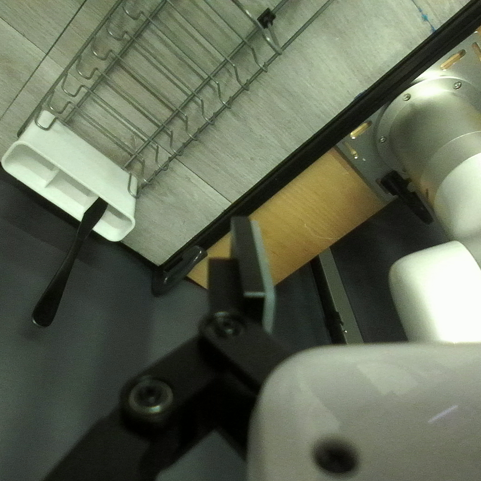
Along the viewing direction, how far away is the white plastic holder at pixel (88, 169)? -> That's 549 millimetres.
